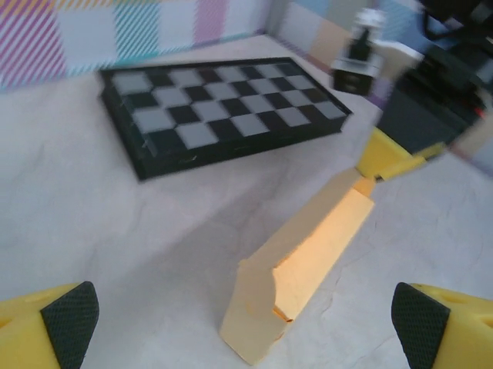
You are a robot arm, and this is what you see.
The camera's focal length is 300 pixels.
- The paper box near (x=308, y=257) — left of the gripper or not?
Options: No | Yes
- No
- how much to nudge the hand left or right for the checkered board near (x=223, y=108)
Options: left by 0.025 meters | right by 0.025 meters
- left by 0.025 meters
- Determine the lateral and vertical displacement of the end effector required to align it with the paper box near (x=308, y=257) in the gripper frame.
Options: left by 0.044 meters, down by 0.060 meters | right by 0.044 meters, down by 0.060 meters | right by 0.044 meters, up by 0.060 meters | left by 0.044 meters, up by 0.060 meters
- right by 0.044 meters, down by 0.060 meters
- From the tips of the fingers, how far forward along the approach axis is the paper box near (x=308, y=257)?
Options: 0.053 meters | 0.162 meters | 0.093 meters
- 0.093 meters
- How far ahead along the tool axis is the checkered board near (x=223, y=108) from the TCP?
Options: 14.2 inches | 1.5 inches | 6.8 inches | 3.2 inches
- 14.2 inches
